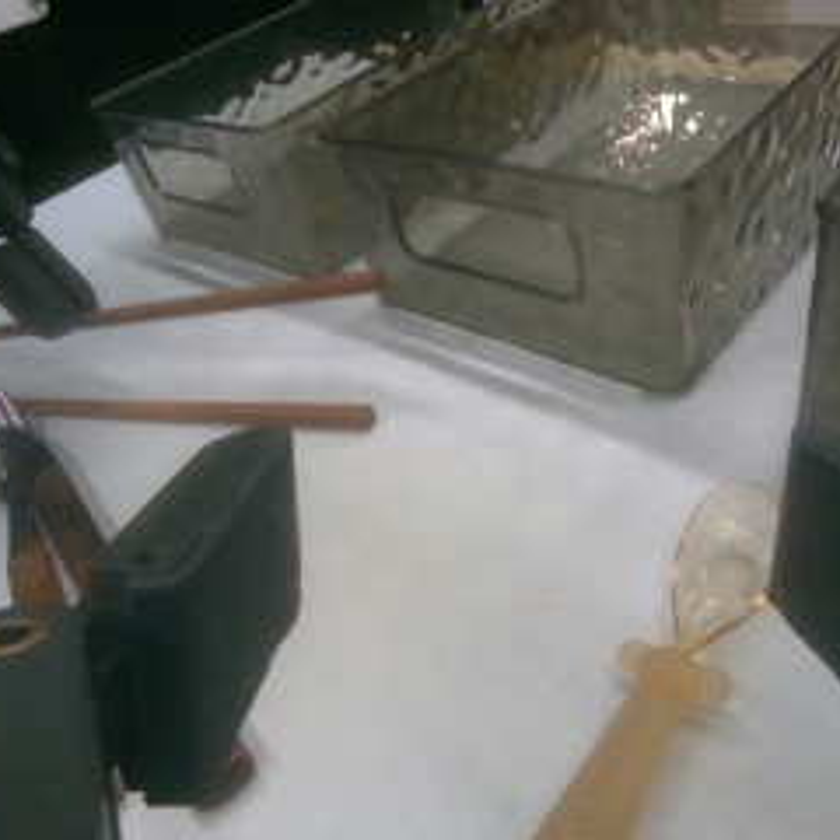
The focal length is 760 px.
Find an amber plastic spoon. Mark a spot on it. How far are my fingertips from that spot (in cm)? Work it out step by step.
Where the fingertips would meet: at (527, 464), depth ≈ 11.2 cm
Amber plastic spoon: at (705, 561), depth ≈ 20.8 cm
Ahead = object depth - fingertip depth = 20.8 - 11.2 = 9.6 cm
Right of the fingertips ≈ 5.6 cm
Down from the fingertips ≈ 3.2 cm
Total distance = √(ahead² + right² + down²) = √(9.6² + 5.6² + 3.2²) = 11.6 cm
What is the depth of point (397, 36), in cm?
53.3
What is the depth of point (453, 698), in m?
0.193
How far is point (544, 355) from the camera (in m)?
0.284
